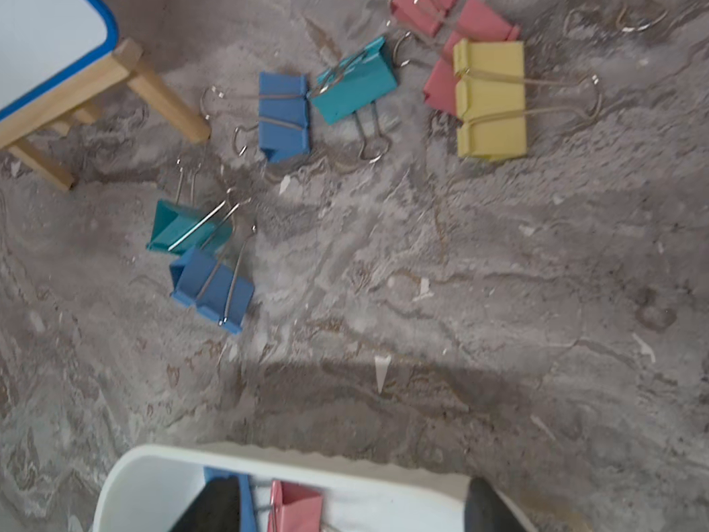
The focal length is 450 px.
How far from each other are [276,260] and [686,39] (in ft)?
0.80

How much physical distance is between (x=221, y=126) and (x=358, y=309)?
0.590 ft

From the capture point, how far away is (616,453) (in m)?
0.20

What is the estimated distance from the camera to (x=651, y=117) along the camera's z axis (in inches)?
8.04

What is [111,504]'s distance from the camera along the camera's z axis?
26.2 centimetres

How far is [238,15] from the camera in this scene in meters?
0.35

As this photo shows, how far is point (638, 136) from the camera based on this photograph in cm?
20.6

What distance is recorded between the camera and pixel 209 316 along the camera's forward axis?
0.28m

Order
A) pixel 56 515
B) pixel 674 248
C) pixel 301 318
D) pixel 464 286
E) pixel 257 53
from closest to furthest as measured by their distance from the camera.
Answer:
1. pixel 674 248
2. pixel 464 286
3. pixel 301 318
4. pixel 257 53
5. pixel 56 515

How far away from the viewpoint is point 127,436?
35.4 centimetres

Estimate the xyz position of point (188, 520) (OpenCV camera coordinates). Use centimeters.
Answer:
(-2.6, 3.7, 7.3)

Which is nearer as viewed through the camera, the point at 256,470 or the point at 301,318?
the point at 256,470

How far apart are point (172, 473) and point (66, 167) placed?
1.049 ft

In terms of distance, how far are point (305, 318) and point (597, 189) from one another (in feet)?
0.58

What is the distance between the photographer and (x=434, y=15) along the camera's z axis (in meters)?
0.26

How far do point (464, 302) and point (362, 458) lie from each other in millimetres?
99

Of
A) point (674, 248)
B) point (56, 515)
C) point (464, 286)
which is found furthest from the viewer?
point (56, 515)

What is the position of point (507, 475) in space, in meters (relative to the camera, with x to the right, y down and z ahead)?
(0.072, 0.092, 0.219)

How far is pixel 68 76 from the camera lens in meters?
0.30

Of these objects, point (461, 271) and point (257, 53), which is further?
point (257, 53)

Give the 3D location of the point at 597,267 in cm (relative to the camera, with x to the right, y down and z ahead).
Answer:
(11.2, 0.0, 20.9)

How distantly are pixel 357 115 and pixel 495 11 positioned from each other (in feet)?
0.32

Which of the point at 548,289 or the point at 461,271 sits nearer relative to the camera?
the point at 548,289
